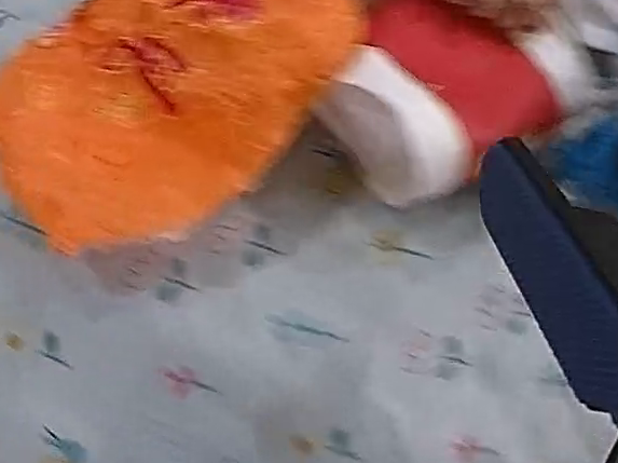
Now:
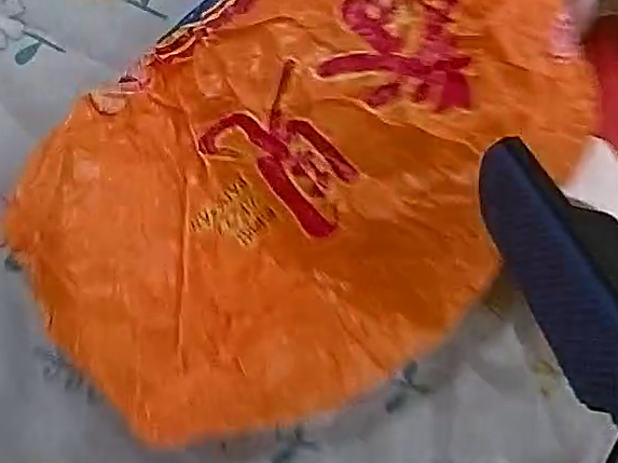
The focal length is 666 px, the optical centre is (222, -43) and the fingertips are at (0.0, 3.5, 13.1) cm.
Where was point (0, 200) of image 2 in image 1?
out of view
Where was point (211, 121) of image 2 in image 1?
[104, 47]
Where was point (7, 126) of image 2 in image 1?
out of view
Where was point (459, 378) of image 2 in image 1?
[307, 246]
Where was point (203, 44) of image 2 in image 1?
[99, 1]
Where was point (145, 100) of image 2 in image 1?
[65, 38]
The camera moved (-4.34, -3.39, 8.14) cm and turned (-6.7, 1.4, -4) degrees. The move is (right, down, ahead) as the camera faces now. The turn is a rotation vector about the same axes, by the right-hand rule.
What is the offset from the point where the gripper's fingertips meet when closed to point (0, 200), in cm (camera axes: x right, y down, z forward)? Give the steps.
Same point in image 1: out of view, so can't triangulate
Depth by eye ≈ 14.4 cm
Right of the camera ≈ -5.3 cm
Down from the camera ≈ 5.7 cm
From the fingertips = (right, down, depth) - fingertips = (-5.3, 5.7, 14.4) - (0.0, 3.5, 13.1) = (-5.3, 2.2, 1.3) cm
Is that point where the fingertips would close? no
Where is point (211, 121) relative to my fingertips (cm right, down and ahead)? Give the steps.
Same point in image 1: (104, 47)
Lens distortion: small
With the camera's turn undone = (104, 47) rotated by (6.7, -1.4, 4) degrees = (85, -40)
Shift in y = -40 - 121 = -161 px
Pixels from centre = -40 - (-43) = 3 px
Depth = (focal length × move down - pixels from centre × move ahead) / shift = (666 × (-3.39) - 3 × 8.14) / (-161) = (-2257.74 - 24.42) / (-161) = -2282.16 / (-161) = 14.2 cm
Right of the camera = (x - centre x) × depth / focal length = (211 - 222) × 14.2 / 666 = -0.2 cm
Down from the camera = (y - centre y) × depth / focal length = (121 - (-43)) × 14.2 / 666 = 3.5 cm
From the fingertips = (right, down, depth) - fingertips = (-0.2, 3.5, 14.2) - (0.0, 3.5, 13.1) = (-0.2, 0.0, 1.1) cm
Is that point where the fingertips would close? maybe
